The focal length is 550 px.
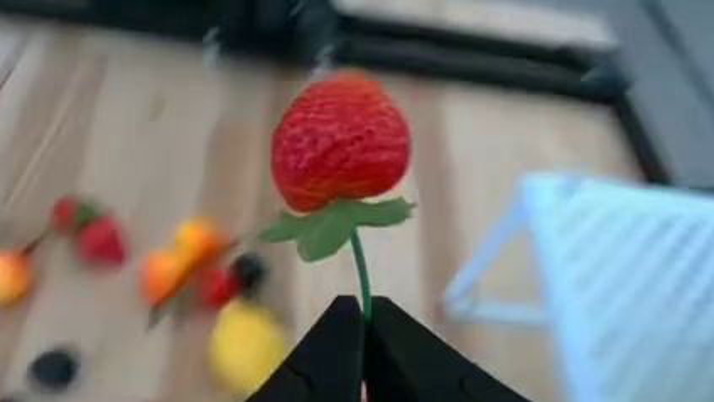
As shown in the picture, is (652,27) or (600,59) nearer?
(600,59)

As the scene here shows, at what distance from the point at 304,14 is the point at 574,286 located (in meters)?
0.374

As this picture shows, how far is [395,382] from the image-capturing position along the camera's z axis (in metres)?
0.077

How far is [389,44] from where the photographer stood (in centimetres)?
56.9

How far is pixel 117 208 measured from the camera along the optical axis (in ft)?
1.278

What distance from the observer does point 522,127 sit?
0.549 metres

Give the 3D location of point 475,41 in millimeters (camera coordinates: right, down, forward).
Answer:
(123, -167, 598)

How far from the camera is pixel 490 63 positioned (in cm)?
58.3

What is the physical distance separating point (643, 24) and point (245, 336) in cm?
263.1

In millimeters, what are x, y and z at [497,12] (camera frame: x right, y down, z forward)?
(161, -218, 662)

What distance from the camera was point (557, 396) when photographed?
1.225 ft

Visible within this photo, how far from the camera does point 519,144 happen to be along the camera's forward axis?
531mm

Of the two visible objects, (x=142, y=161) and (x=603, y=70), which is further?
(x=603, y=70)

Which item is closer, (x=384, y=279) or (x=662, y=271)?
(x=662, y=271)

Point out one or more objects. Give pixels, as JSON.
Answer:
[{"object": "red strawberry", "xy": [341, 139]}]

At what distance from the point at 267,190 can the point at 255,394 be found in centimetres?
37.3

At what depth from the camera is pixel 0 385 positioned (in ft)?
0.970

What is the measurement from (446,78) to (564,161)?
14.1cm
